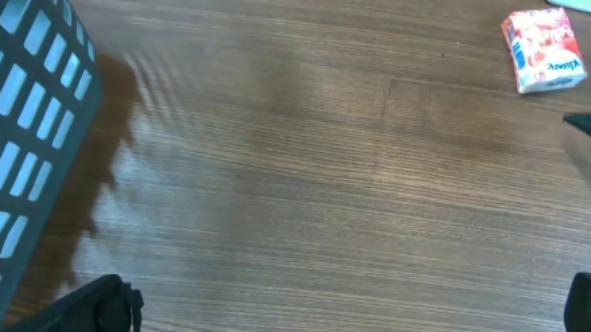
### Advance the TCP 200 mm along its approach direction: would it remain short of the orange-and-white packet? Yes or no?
yes

